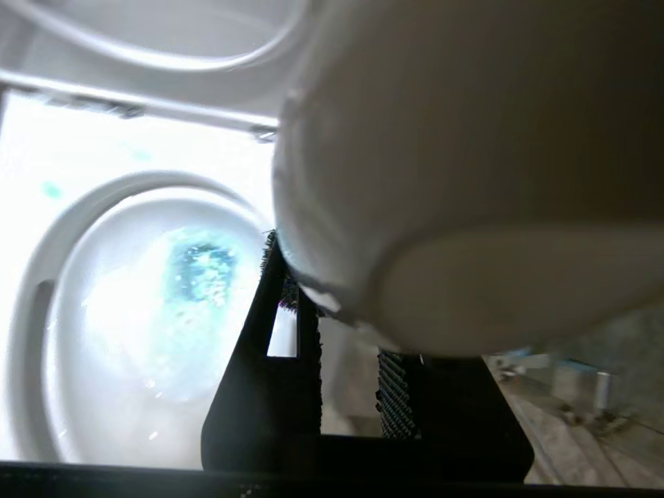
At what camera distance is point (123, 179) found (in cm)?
43.6

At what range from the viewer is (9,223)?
0.421m

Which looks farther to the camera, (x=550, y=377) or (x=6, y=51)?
(x=550, y=377)

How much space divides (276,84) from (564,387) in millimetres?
521

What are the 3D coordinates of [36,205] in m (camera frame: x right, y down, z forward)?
(-0.295, -0.043, 0.423)

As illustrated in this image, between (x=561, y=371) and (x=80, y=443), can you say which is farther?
(x=561, y=371)

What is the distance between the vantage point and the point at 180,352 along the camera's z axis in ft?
1.896

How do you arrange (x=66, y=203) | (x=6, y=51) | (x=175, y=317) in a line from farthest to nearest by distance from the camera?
(x=175, y=317)
(x=66, y=203)
(x=6, y=51)

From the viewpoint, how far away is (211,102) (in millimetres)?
383

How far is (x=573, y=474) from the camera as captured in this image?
31.52 inches

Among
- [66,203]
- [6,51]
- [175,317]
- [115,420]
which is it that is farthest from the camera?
[175,317]

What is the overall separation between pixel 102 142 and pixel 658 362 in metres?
0.985

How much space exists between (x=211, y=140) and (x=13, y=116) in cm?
20.5

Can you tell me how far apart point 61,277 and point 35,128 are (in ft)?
0.533

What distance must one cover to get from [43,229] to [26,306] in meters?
0.083

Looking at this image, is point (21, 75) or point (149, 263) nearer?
point (21, 75)

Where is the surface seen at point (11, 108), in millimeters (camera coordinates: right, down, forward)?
(-325, -143, 427)

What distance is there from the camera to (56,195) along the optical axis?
0.425 m

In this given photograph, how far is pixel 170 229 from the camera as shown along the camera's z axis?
55.8cm

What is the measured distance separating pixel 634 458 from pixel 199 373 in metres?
0.789

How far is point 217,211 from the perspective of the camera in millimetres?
516

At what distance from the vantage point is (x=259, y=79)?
341mm

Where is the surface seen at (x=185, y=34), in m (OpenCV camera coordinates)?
(-0.109, -0.159, 0.322)
